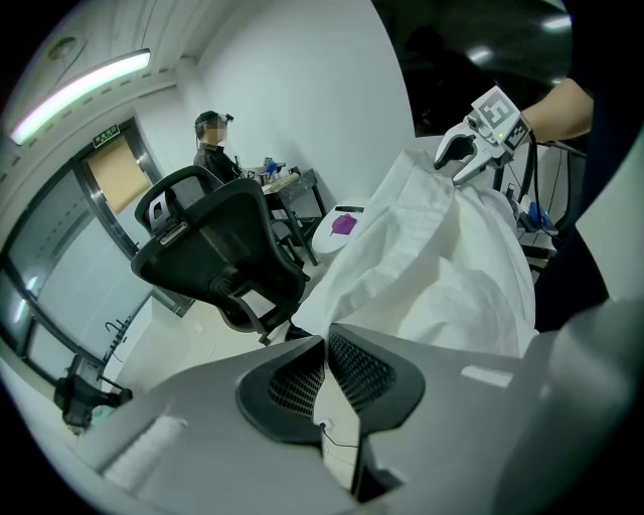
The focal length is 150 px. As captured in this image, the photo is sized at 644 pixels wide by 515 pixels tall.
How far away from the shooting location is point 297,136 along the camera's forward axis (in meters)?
1.121

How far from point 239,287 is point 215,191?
1.172 ft

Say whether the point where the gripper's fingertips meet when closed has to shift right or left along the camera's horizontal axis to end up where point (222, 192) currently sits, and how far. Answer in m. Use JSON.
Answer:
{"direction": "left", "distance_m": 0.278}

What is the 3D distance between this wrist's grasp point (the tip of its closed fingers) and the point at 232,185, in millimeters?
423

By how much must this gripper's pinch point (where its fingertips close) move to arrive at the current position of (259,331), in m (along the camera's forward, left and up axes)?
(0.566, 0.335, -0.345)

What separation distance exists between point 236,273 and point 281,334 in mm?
757

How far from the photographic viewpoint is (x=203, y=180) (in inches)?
14.21

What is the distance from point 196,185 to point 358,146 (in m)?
1.082

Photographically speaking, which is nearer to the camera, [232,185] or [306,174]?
[232,185]

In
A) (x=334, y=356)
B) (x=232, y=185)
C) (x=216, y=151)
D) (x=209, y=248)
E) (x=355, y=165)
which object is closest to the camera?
(x=334, y=356)

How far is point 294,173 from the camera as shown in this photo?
1239 millimetres

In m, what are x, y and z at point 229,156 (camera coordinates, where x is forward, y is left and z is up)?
(1.501, 1.155, 1.169)

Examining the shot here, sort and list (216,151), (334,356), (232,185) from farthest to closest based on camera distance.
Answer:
(216,151), (232,185), (334,356)

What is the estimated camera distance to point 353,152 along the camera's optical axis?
104.3 centimetres

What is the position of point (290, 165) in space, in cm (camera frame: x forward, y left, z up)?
(137.0, 33.9, 85.8)

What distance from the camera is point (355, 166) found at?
3.671 feet

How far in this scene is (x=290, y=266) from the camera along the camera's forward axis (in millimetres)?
713

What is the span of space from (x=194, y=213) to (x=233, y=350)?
1.317m

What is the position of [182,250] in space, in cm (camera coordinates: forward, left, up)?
(36.3, 43.1, 0.3)

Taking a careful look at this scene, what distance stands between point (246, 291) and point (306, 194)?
1223 millimetres

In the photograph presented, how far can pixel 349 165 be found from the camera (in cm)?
113.2

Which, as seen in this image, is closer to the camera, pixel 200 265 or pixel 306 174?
pixel 200 265

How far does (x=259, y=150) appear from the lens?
1379mm

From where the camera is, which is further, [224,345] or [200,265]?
[224,345]

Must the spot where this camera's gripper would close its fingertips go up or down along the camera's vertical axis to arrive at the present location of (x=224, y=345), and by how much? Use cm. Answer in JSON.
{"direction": "down", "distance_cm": 82.7}

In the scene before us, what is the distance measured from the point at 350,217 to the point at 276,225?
523 millimetres

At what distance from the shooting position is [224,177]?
90.9cm
